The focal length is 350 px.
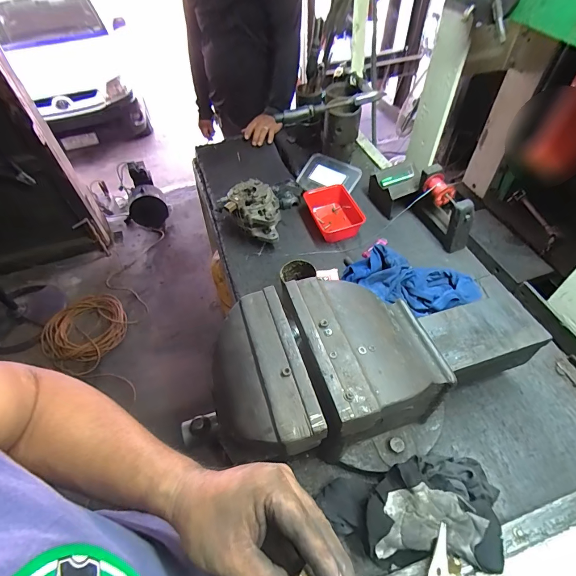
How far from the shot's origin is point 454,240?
2.699ft

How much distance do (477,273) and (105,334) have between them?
1.59m

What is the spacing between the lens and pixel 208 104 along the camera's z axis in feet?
4.83

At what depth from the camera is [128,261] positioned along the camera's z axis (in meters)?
2.03

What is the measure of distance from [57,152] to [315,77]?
3.974ft

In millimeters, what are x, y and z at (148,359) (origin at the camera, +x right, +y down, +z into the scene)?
(-677, 344, 1693)

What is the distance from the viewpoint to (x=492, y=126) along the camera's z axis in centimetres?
118.7

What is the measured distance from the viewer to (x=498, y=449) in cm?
58.9

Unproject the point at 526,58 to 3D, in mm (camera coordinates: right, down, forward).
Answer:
(696, -670, 1023)

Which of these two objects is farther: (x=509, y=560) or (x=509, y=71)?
(x=509, y=71)

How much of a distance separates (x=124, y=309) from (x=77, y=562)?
5.457 ft

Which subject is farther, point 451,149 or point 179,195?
point 179,195

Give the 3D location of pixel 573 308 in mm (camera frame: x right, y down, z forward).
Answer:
(631, 46, 773)

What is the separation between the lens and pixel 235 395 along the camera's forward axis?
1.346ft

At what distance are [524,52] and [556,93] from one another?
12.92 inches

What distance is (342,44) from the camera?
2.20 meters

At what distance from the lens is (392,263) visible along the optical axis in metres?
0.73

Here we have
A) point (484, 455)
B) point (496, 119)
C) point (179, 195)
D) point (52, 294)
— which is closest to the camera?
point (484, 455)

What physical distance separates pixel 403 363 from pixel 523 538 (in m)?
0.32

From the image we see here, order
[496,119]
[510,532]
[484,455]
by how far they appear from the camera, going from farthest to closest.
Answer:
[496,119] → [484,455] → [510,532]

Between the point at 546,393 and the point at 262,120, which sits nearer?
the point at 546,393

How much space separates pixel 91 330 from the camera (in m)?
1.72

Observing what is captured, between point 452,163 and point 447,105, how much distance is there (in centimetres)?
170.5
